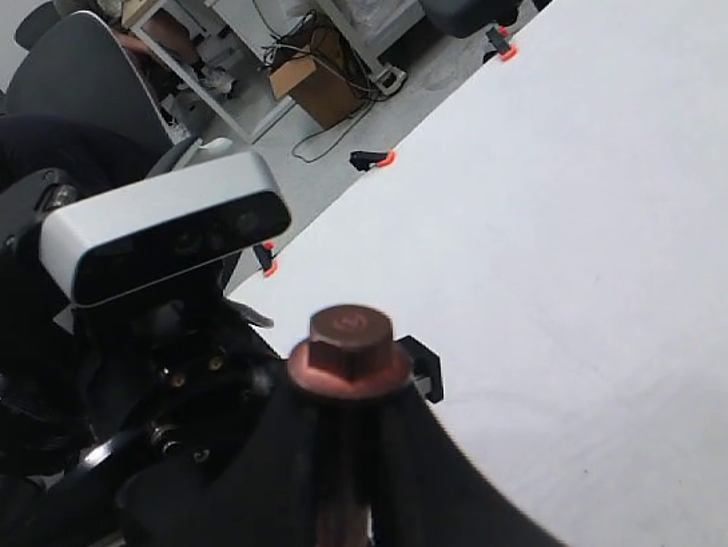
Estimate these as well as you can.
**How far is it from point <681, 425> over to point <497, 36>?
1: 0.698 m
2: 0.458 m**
2

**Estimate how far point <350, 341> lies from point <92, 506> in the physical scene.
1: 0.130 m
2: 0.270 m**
1

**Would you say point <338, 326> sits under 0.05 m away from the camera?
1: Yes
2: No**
2

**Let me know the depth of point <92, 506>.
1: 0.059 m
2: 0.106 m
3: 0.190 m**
3

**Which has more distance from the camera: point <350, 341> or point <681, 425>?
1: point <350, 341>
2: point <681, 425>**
2

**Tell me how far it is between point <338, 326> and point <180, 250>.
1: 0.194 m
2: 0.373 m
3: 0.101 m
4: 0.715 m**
3

